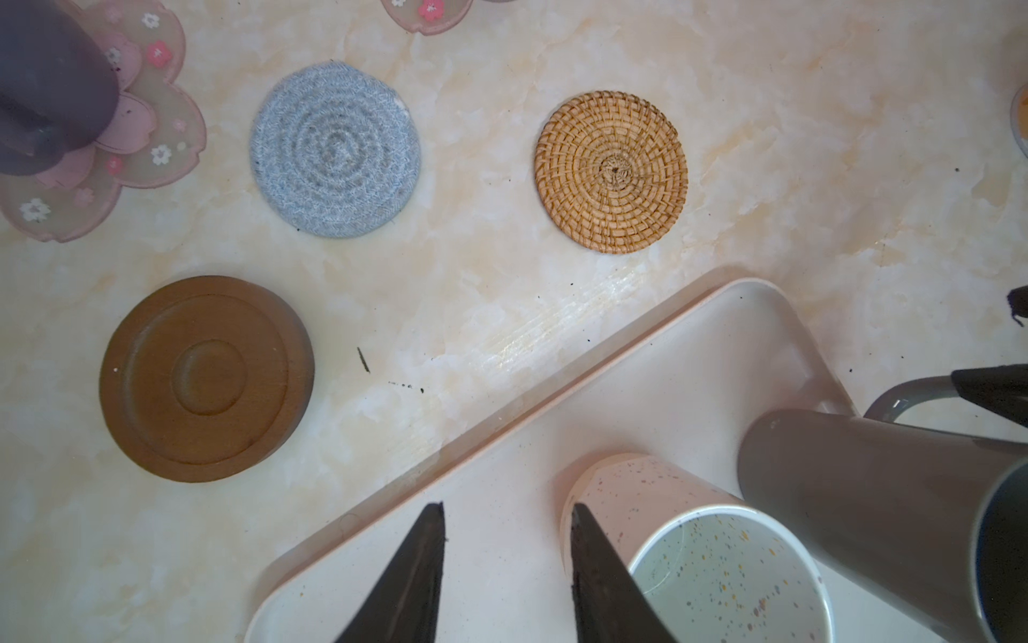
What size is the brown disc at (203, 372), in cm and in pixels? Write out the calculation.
Real span ≈ 10.9 cm
Edge pixels: (161, 288), (250, 466)
Span in the image = √((250 − 161)² + (466 − 288)²) = 199 px
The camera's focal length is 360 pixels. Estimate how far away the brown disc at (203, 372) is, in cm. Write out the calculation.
Distance = focal length × real span / span in the image = 360 × 10.9 / 199 = 19.7 cm
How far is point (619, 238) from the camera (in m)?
0.242
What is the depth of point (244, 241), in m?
0.224
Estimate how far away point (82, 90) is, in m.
0.201
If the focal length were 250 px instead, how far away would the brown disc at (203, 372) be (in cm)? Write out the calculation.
Distance = focal length × real span / span in the image = 250 × 10.9 / 199 = 13.7 cm
